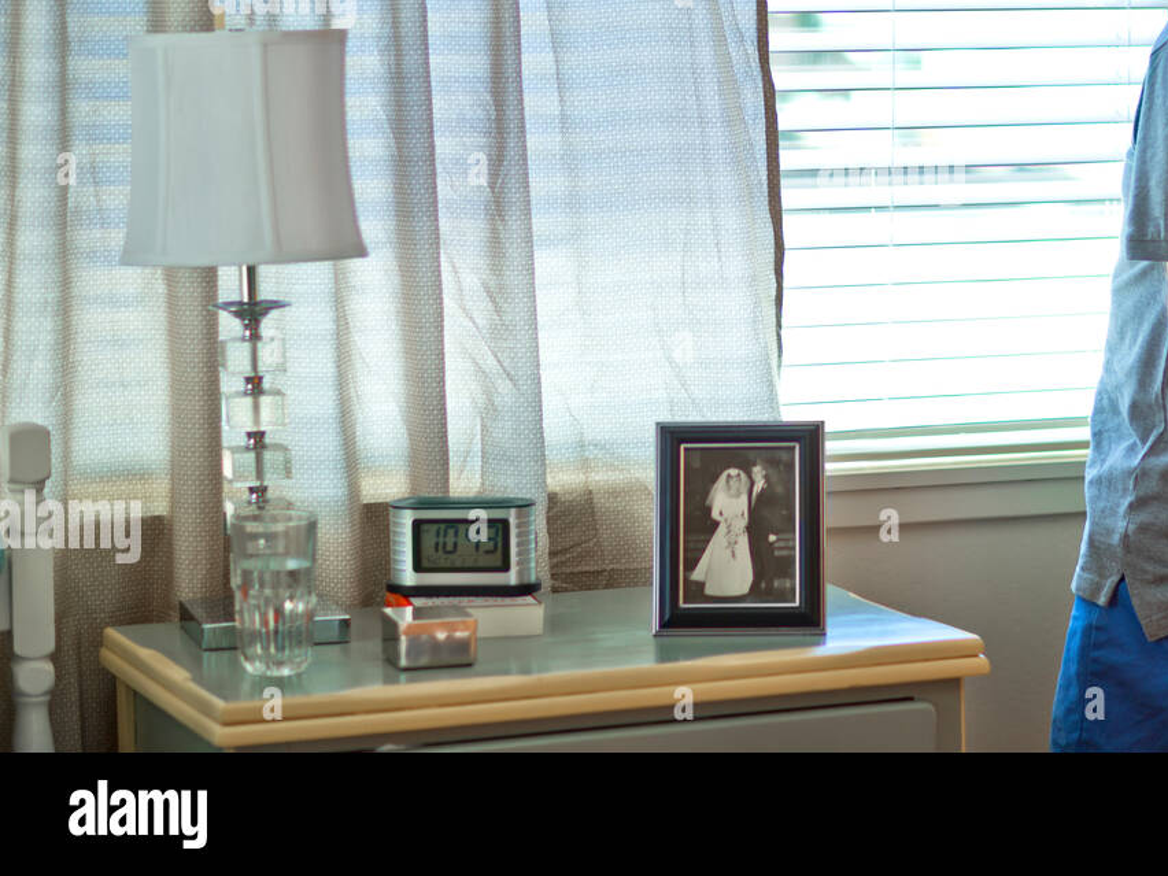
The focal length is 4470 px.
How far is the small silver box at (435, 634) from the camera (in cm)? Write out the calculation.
Edge pixels: (382, 637), (477, 637)
Real size: about 9.6 cm
Apparent size = 477 - 382 = 95 px
Distance = focal length * real size / apparent size = 4470 * 9.6 / 95 = 451.7 cm
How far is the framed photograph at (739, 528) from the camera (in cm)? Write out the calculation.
Edge pixels: (739, 423), (739, 633)
Real size: about 22.0 cm
Apparent size = 633 - 423 = 210 px
Distance = focal length * real size / apparent size = 4470 * 22.0 / 210 = 468.3 cm
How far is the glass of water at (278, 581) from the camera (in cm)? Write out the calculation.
Edge pixels: (273, 505), (273, 677)
Real size: about 17.3 cm
Apparent size = 677 - 505 = 172 px
Distance = focal length * real size / apparent size = 4470 * 17.3 / 172 = 449.6 cm
